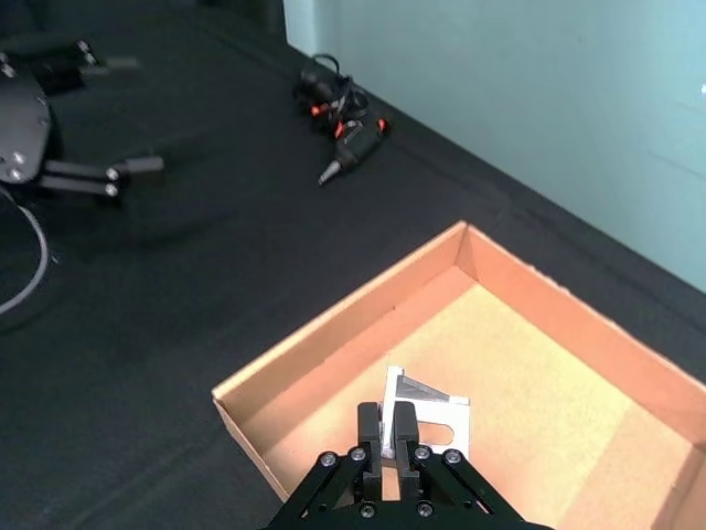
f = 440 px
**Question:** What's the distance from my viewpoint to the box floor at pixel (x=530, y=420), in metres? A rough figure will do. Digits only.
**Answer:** 0.25

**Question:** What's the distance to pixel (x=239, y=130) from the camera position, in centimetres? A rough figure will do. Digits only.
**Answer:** 44

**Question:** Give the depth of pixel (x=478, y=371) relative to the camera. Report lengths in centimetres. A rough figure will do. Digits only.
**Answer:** 27

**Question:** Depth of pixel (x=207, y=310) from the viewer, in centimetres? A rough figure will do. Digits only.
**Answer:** 29

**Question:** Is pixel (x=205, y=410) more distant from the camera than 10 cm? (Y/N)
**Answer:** Y.

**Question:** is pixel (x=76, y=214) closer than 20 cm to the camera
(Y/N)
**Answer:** N.

